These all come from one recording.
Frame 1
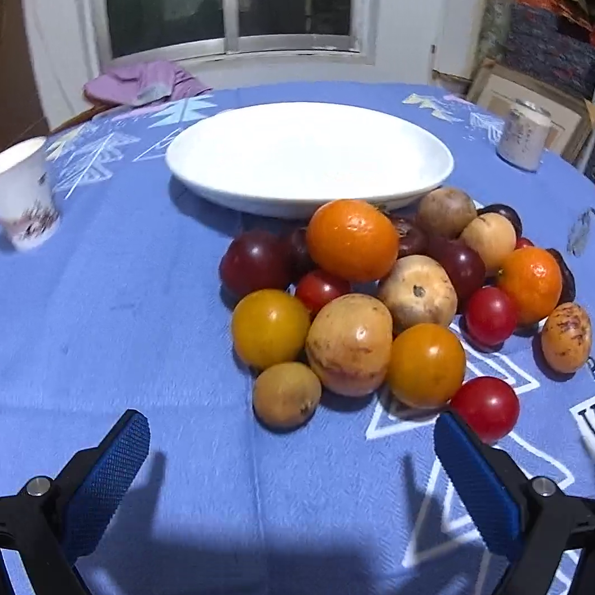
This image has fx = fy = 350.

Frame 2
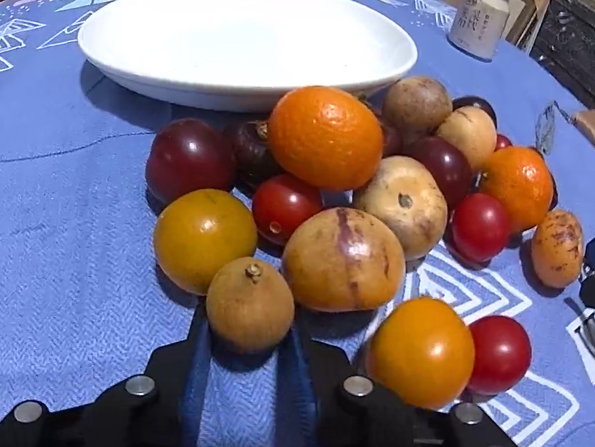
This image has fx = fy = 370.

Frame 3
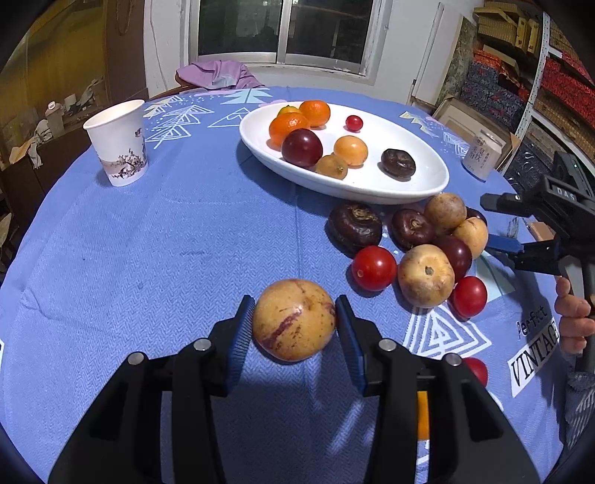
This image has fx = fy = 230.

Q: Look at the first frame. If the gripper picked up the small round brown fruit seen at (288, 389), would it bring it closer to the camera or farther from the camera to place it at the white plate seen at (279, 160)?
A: farther
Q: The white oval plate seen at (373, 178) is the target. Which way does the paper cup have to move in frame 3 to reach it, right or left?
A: right
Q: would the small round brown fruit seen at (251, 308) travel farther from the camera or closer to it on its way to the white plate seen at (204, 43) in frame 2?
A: farther
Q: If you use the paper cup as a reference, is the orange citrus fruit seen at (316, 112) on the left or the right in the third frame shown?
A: right
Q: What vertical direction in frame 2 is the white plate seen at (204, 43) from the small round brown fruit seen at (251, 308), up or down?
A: up
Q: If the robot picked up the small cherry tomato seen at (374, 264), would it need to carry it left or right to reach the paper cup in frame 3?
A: left
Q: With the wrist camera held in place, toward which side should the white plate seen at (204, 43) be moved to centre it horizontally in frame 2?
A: right
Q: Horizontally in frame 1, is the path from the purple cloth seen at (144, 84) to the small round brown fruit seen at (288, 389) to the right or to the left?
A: right
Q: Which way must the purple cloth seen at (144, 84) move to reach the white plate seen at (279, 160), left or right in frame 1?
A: right
